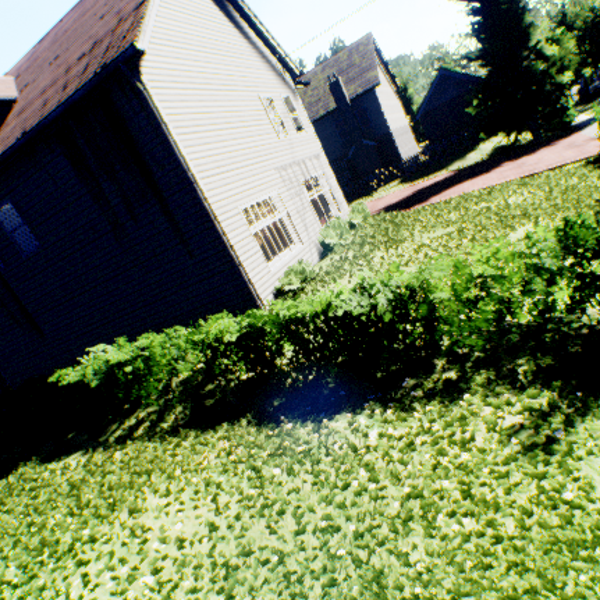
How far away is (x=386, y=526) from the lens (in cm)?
429

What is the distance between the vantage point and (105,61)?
11.2 m

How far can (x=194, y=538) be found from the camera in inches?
204

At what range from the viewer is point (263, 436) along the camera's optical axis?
6721mm

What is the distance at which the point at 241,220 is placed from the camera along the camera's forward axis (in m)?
12.7

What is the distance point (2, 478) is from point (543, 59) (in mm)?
30929

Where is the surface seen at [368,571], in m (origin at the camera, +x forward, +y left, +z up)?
(3.85, -0.62, -2.43)

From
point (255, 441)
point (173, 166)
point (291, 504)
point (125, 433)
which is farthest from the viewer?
point (173, 166)

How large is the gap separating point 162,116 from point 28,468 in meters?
8.40

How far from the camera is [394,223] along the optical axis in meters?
16.7

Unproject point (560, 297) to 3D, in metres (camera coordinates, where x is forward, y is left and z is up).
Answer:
(6.78, -4.11, 0.04)

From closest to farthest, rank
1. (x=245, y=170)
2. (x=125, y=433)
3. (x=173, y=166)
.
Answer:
(x=125, y=433)
(x=173, y=166)
(x=245, y=170)

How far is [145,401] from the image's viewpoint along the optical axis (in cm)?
937

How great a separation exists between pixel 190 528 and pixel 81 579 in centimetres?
134

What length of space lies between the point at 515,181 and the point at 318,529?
696 inches

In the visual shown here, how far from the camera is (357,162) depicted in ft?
121

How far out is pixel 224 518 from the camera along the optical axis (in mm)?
5188

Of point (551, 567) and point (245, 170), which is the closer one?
point (551, 567)

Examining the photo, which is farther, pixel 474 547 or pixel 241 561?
pixel 241 561

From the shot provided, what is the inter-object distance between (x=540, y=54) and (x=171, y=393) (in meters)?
27.7

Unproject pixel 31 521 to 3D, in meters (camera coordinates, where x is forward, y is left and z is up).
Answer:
(7.10, 4.19, -3.48)

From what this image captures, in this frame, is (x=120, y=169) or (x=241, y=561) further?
(x=120, y=169)

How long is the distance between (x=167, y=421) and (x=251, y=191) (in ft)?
25.2
